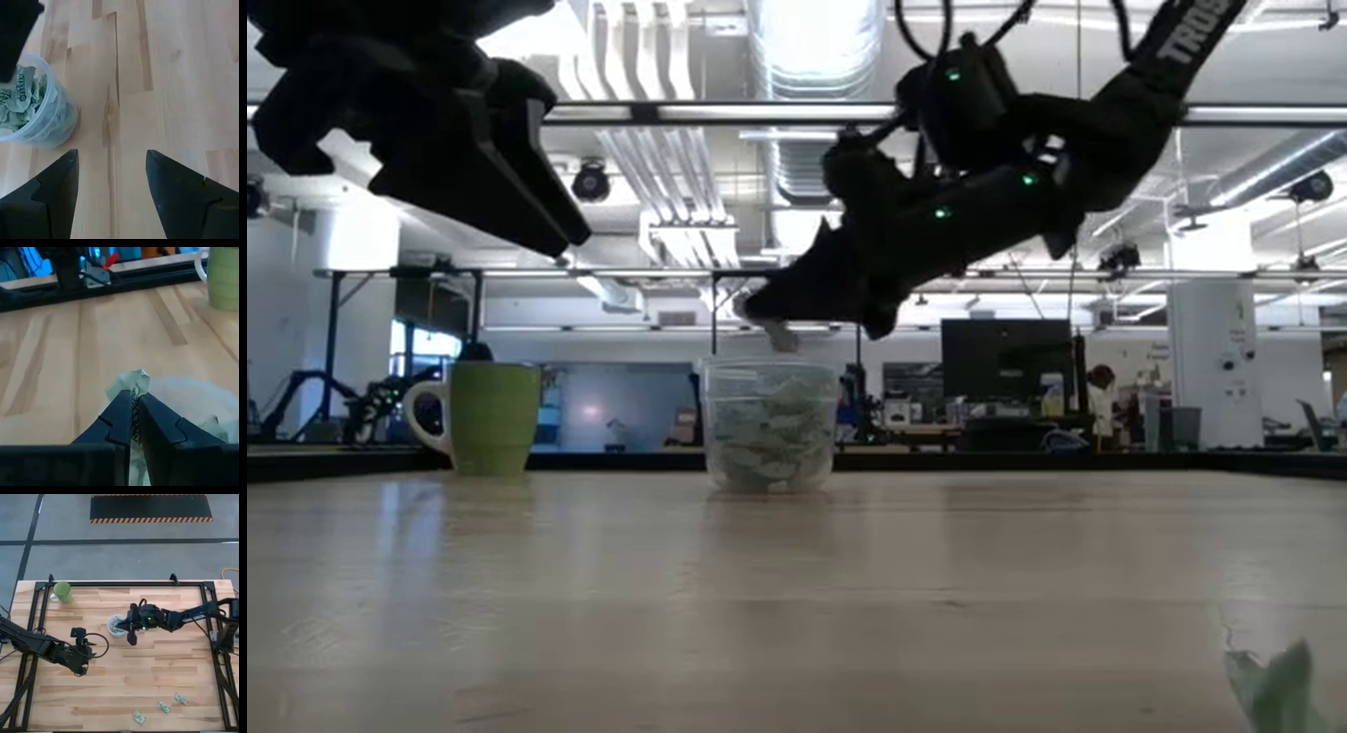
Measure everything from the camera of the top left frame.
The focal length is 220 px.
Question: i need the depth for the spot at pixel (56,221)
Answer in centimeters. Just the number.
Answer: 6

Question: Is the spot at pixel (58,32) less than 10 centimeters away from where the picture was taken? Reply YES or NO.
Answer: NO

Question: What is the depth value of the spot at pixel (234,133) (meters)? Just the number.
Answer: 0.22

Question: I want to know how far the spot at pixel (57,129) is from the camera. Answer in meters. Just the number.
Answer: 0.24

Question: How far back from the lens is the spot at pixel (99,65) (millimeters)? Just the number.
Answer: 309

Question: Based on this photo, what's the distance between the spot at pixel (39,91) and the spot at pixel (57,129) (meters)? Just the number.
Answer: 0.05

